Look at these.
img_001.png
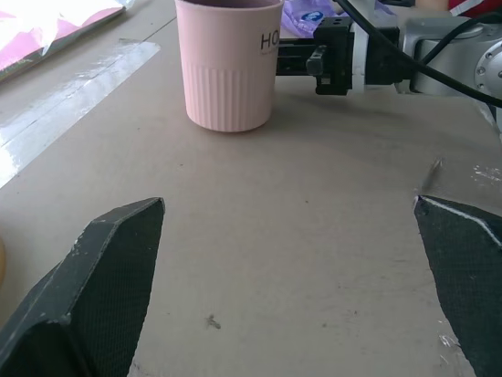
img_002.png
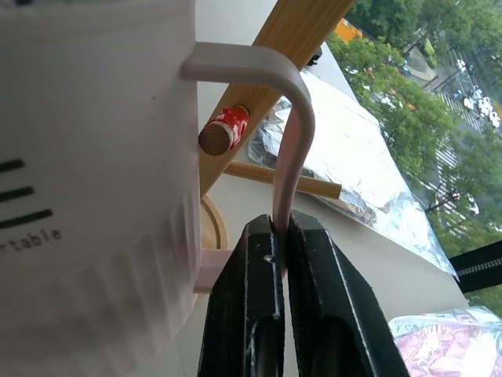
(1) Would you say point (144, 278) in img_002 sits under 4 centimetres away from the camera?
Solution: no
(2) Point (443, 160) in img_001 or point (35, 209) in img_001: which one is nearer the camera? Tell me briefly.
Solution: Point (35, 209) in img_001 is the nearer one.
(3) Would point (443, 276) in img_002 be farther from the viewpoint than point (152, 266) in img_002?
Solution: yes
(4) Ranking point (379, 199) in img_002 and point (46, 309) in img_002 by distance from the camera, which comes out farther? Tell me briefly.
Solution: Point (379, 199) in img_002 is farther.
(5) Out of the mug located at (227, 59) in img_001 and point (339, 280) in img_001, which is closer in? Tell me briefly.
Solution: Going with point (339, 280) in img_001.
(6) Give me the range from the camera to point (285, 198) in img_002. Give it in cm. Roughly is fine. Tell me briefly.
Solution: It's about 8 centimetres away.
